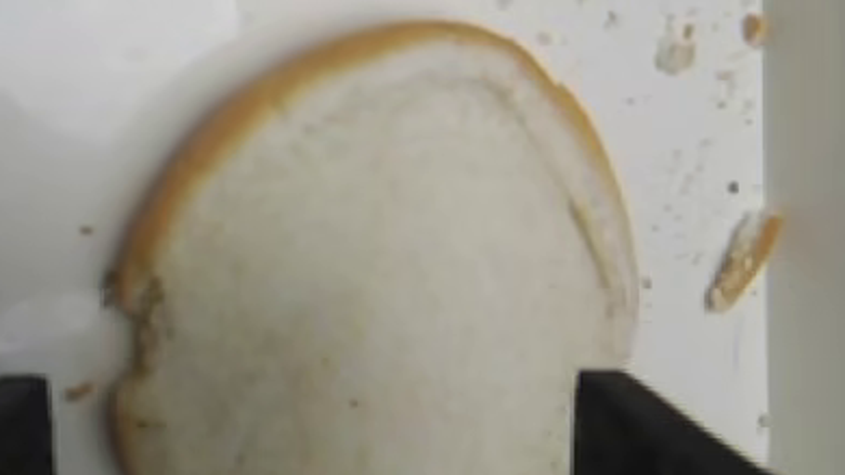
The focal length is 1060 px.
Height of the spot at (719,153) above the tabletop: 0.0 cm.
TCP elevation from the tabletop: 3.6 cm.
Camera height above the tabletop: 12.7 cm.
